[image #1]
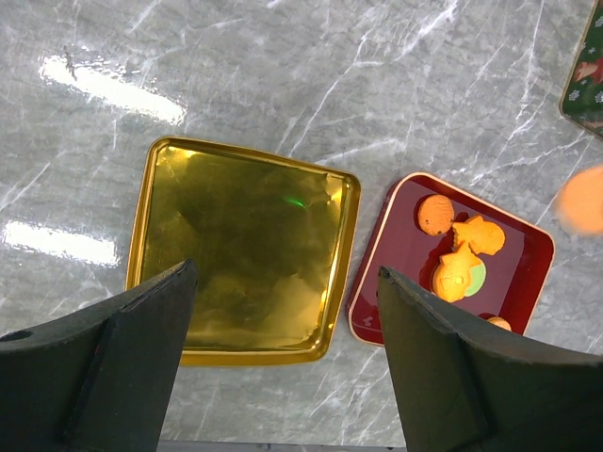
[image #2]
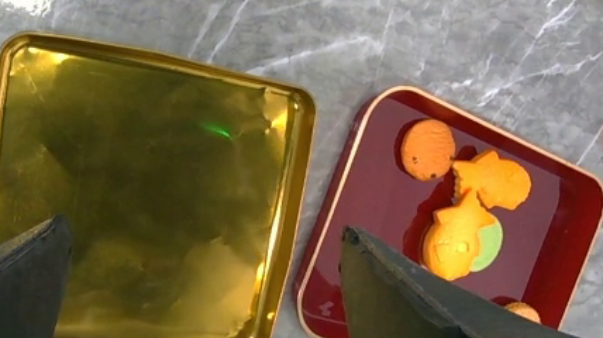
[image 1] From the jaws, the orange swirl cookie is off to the right as seen in the photo.
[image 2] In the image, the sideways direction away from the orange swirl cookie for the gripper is left.
